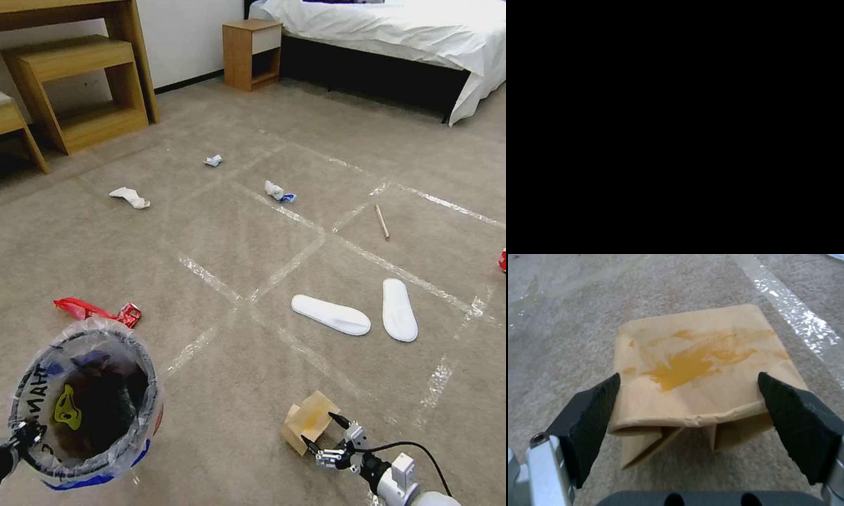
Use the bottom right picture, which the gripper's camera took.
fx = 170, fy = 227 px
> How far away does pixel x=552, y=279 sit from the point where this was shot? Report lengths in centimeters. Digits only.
49.5
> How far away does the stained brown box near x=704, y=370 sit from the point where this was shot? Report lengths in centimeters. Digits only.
12.1
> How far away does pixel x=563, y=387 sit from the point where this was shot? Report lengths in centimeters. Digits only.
24.6
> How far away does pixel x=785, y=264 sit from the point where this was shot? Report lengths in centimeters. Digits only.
31.1
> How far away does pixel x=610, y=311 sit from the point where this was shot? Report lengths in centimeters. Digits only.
33.6
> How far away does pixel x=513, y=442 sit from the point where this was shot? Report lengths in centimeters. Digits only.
20.7
